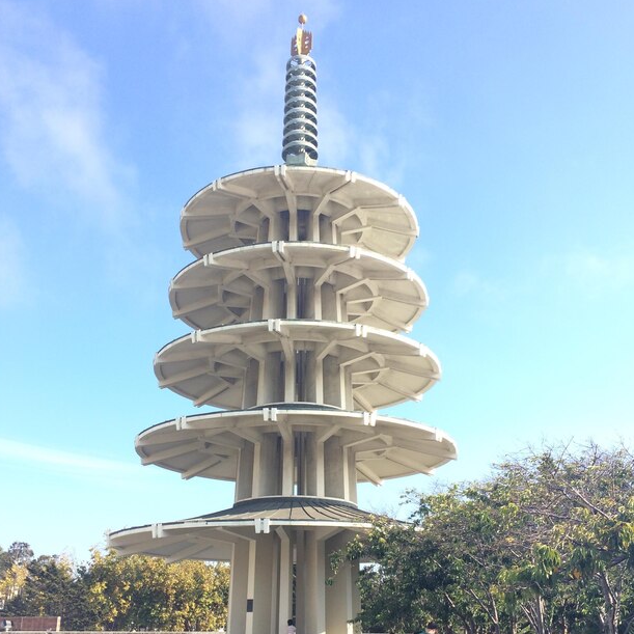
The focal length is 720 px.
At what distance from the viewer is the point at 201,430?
33.8m

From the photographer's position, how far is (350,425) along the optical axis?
32.4 m

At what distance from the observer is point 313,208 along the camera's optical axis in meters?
39.3

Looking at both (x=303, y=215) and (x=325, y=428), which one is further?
(x=303, y=215)

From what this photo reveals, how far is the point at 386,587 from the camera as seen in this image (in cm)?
3025

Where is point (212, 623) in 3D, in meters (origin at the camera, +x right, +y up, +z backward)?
(-9.96, -29.09, -68.67)

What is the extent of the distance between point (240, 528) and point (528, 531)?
12763 millimetres

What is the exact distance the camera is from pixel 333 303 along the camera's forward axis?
3857 cm

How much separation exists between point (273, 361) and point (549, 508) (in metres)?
17.9

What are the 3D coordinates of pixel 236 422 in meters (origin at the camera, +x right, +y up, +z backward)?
(-3.65, -4.77, -32.63)

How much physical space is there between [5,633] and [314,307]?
97.4ft

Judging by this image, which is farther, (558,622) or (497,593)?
(558,622)

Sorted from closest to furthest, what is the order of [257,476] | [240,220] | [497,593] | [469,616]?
[497,593] → [469,616] → [257,476] → [240,220]

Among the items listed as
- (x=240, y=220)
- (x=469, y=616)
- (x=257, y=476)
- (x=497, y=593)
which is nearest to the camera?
(x=497, y=593)

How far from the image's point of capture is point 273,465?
1362 inches

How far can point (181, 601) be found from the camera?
6642 centimetres

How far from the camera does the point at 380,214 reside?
1595 inches

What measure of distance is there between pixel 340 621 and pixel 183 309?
60.6 ft

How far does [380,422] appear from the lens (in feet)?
107

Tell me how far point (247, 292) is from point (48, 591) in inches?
1953

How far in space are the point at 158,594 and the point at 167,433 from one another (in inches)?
1476

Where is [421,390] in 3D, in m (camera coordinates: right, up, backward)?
(6.06, -4.26, -41.88)

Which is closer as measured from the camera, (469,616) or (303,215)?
(469,616)
